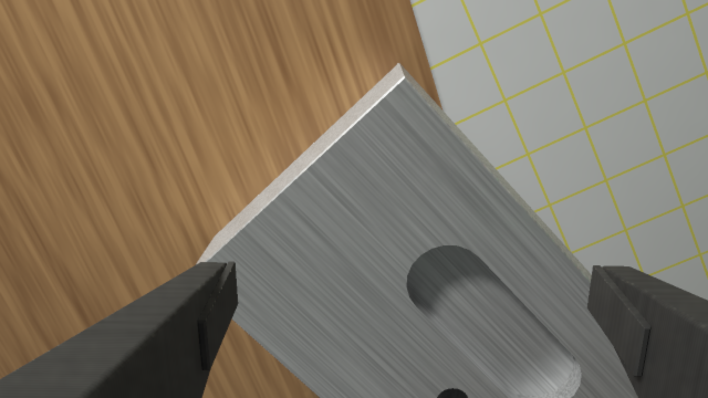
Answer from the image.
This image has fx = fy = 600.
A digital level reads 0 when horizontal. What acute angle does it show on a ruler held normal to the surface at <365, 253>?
90°.

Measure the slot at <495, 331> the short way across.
1.1 inches.

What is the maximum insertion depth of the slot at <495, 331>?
0.4 inches.

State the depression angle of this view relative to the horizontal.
71°.

